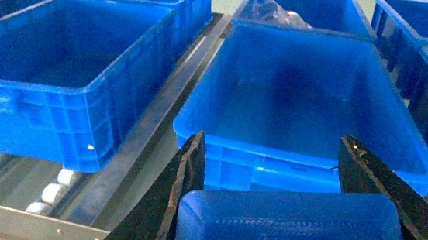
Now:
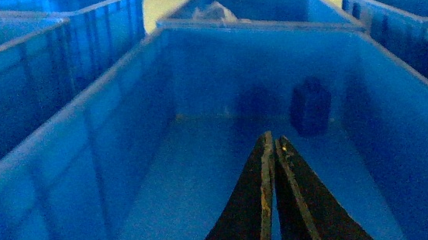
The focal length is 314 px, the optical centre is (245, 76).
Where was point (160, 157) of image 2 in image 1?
[228, 108]
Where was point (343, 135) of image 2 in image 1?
[349, 111]
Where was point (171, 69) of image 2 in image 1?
[239, 52]
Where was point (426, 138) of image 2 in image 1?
[386, 118]
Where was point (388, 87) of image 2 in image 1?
[377, 85]
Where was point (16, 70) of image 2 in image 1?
[151, 45]
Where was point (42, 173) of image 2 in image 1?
[198, 106]
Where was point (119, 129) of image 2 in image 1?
[217, 89]
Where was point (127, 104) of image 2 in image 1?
[220, 76]
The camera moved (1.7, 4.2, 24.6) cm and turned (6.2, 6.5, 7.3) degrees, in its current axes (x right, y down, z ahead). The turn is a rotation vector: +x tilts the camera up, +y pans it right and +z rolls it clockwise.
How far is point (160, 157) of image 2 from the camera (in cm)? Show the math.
In image 1: (228, 108)
Lens distortion: small
Without the rotation = (228, 108) rotated by (-6.2, -6.5, -7.3) degrees = (198, 148)
Parallax in x = 198 - 160 = 38 px
Pixels from centre = 198 - 245 = -47 px
Depth = (focal length * move right - pixels from centre * move ahead) / parallax = (314 * 1.7 - (-47) * 24.6) / 38 = (533.8 - (-1156.2)) / 38 = 1690 / 38 = 44.5 cm
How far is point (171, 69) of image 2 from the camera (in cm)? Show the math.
In image 1: (239, 52)
Lens distortion: small
Without the rotation = (239, 52) rotated by (-6.2, -6.5, -7.3) degrees = (202, 89)
Parallax in x = 202 - 171 = 31 px
Pixels from centre = 202 - 245 = -43 px
Depth = (focal length * move right - pixels from centre * move ahead) / parallax = (314 * 1.7 - (-43) * 24.6) / 31 = (533.8 - (-1057.8)) / 31 = 1591.6 / 31 = 51.3 cm
